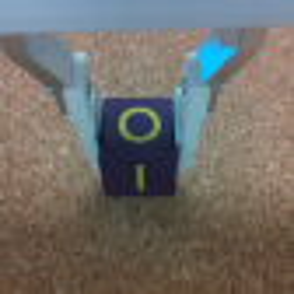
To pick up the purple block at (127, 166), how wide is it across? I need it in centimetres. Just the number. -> 3.4
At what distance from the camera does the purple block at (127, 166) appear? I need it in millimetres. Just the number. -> 184
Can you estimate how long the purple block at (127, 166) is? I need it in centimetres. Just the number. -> 5.0
